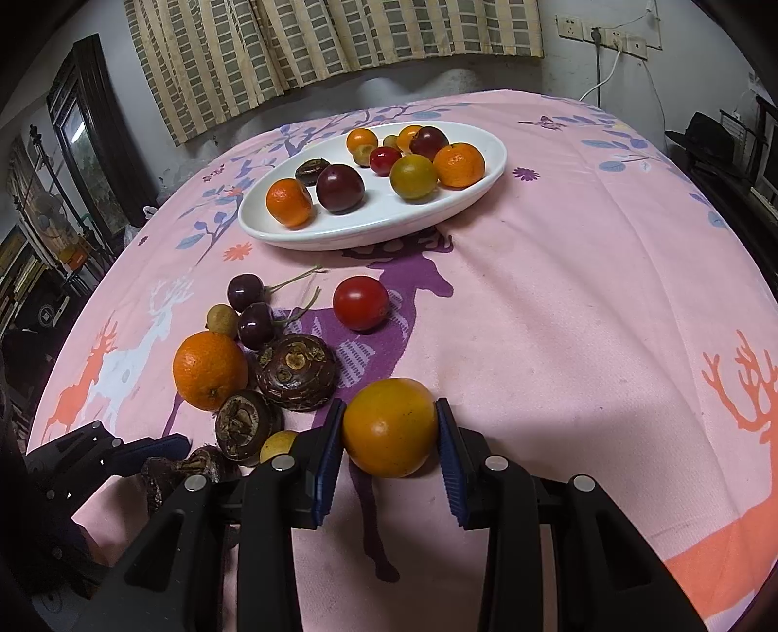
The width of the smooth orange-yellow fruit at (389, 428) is 3.4cm.
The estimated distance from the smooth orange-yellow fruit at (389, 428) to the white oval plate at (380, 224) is 11.9cm.
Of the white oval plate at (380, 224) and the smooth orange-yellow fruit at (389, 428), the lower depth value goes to the smooth orange-yellow fruit.
